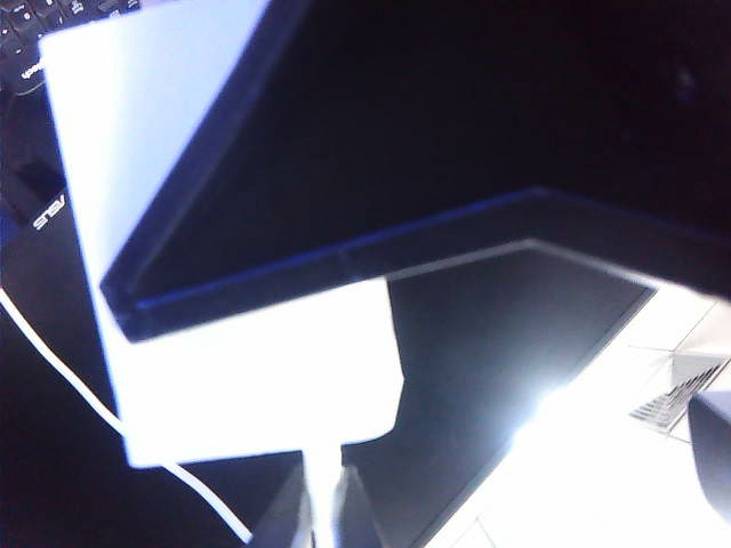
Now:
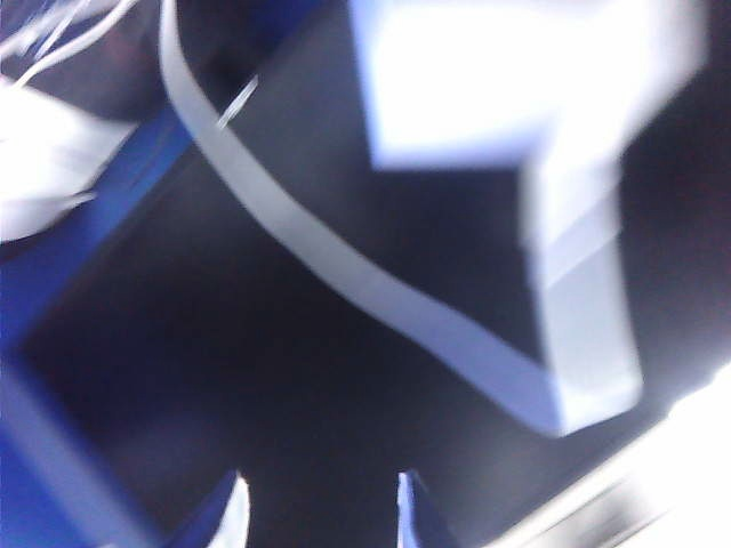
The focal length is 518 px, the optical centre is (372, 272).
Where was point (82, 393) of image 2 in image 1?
out of view
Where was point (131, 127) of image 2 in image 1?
out of view
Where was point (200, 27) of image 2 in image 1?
[9, 152]
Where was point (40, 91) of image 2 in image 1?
out of view
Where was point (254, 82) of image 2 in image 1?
[63, 206]
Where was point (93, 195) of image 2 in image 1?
out of view
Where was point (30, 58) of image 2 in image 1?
out of view
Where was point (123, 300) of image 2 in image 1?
out of view
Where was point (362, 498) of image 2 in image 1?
out of view
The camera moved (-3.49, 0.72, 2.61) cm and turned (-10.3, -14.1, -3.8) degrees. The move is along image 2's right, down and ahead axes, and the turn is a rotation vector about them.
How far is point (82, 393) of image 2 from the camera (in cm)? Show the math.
Match in image 1: out of view, so can't triangulate
Depth ~ 44.2 cm
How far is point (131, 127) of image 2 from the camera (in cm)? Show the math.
Match in image 1: out of view, so can't triangulate
Depth ~ 55.5 cm
